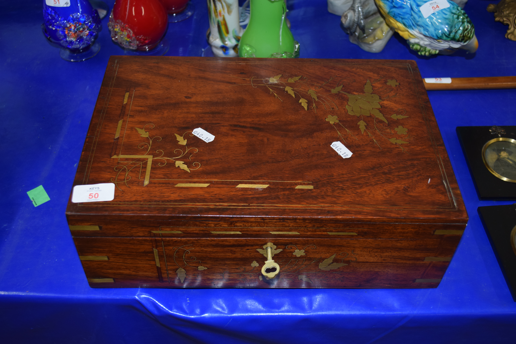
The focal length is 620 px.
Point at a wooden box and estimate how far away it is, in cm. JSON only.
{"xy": [264, 177], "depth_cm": 61.3}
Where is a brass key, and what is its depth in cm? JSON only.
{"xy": [270, 262], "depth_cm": 61.7}
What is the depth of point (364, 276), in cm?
64.5
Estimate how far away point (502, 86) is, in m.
0.835
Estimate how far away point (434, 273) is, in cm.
64.4
